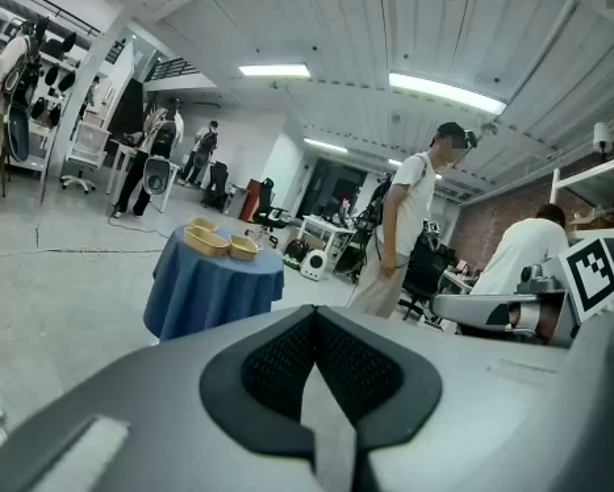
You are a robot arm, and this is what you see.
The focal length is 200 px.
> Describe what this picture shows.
A wide-angle view over a gripper shows a busy indoor workspace with several people, desks, office chairs and a small cloth-covered table holding tan containers.
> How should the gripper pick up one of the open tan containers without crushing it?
Grip one side wall gently near the rim and lift it straight up, keeping it level.
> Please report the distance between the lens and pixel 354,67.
Depth: 6.3 feet.
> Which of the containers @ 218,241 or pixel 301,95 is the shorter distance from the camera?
The containers @ 218,241 is nearer the lens.
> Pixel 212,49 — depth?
Somewhere near 7.2 feet.
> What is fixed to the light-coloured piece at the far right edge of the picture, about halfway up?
A black-and-white square marker
